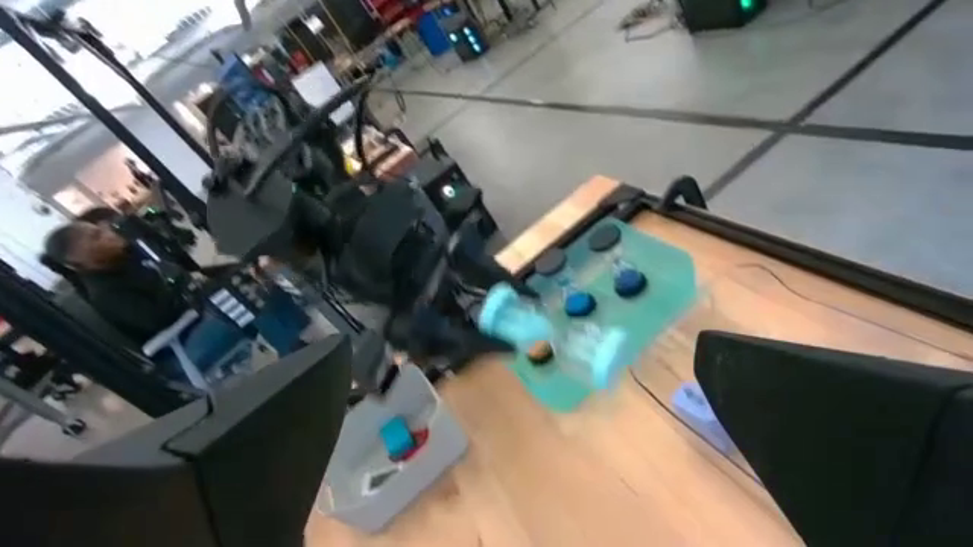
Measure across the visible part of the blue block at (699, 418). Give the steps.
True size ≈ 7.3 cm
Edge pixels: (679, 386), (717, 448)
Size in pixels = √((717 − 679)² + (448 − 386)²) = 73 px
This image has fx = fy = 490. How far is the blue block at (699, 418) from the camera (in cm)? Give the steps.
Depth = focal length × true size / size in pixels = 490 × 7.3 / 73 = 49.0 cm
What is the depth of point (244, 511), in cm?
6.7
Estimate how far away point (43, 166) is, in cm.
418.5
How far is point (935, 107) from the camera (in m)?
1.767
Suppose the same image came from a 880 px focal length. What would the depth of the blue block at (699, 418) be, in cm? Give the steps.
Depth = focal length × true size / size in pixels = 880 × 7.3 / 73 = 88.0 cm
